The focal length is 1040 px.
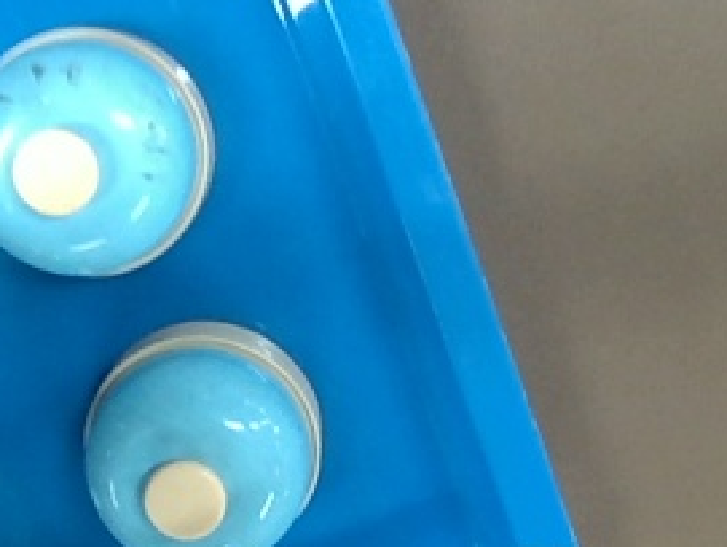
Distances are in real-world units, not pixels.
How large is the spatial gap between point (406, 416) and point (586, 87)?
0.334ft

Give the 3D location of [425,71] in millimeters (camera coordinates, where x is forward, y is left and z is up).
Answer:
(273, -16, 53)

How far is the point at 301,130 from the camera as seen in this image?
0.27 m

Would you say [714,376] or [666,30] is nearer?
[666,30]

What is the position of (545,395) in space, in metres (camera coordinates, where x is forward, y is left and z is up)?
(0.295, -0.050, -0.033)

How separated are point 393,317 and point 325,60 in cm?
7.3

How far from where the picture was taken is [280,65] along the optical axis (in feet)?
0.88

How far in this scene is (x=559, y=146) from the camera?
0.28 metres

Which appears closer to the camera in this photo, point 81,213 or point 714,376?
point 81,213

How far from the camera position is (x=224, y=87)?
270mm

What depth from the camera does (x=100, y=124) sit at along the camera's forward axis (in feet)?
0.77

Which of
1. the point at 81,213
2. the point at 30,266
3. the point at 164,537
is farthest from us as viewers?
the point at 30,266

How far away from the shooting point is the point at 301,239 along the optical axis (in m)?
0.28

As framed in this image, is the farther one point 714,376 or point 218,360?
point 714,376

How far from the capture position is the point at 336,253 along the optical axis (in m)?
0.28

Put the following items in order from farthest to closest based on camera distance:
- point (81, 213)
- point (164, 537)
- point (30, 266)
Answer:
1. point (30, 266)
2. point (164, 537)
3. point (81, 213)

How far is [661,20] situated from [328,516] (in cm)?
16.3

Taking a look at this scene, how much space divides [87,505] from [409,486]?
0.09 meters

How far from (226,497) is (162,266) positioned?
0.07m

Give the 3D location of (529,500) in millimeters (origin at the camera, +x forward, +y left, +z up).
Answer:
(268, -41, -56)

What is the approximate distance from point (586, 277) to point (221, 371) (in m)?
0.10

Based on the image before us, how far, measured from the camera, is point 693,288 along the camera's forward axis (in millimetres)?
289

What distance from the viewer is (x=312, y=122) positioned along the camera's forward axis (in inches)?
10.73
